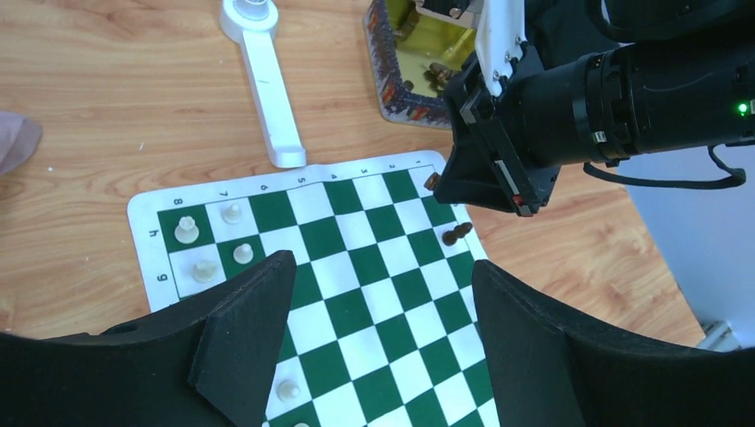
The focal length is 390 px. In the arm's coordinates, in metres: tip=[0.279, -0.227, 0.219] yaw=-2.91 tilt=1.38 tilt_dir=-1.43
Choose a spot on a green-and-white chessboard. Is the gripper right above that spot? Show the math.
Green-and-white chessboard: pixel (381, 359)
Spot straight below the gripper: (278, 344)
Error right in the picture: about 0.094 m
Error up in the picture: about -0.005 m
Picture right, in the arm's axes = (cos(yaw), sin(yaw)) = (cos(-2.91), sin(-2.91)) = (-0.973, -0.230)
Picture up, in the arm's axes = (-sin(yaw), cos(yaw)) = (0.230, -0.973)
Move = error right * picture right + error up * picture up = 0.094 * (-0.973, -0.230) + (-0.005) * (0.230, -0.973) = (-0.093, -0.017) m
New position = tip + move = (0.279, -0.227) + (-0.093, -0.017) = (0.186, -0.244) m
Length of the move = sqrt((-0.093)^2 + (-0.017)^2) = 0.095 m
Lined up (within 0.02 m)? 0.095 >= 0.02, so no
